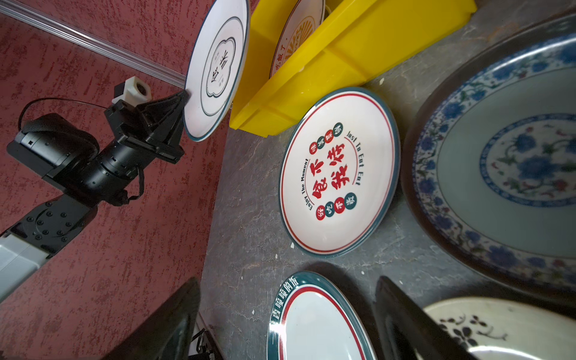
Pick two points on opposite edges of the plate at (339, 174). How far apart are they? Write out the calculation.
Actual size: about 18.7 cm
Edge pixels: (318, 255), (361, 88)
Apparent size = sqrt((361 - 318)^2 + (255 - 88)^2) = 172 px
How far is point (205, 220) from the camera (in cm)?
77.8
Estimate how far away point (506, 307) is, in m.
0.113
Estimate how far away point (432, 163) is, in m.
0.170
